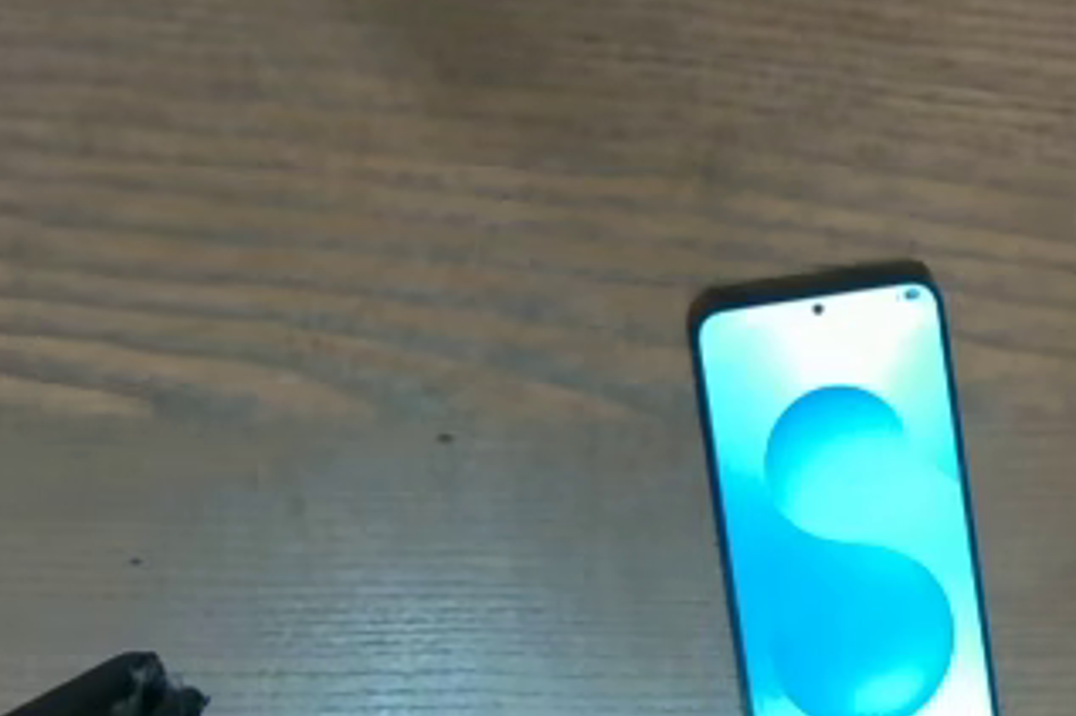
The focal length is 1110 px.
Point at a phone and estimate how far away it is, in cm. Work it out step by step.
Pixel: (840, 490)
Endpoints: (724, 565), (973, 531)
Size in pixels = √((973 − 724)² + (565 − 531)²) = 251 px
True size ≈ 7.4 cm
Distance = focal length × true size / size in pixels = 1110 × 7.4 / 251 = 32.7 cm
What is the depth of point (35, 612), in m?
0.30
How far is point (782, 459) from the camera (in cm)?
31.7
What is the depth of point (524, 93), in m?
0.32
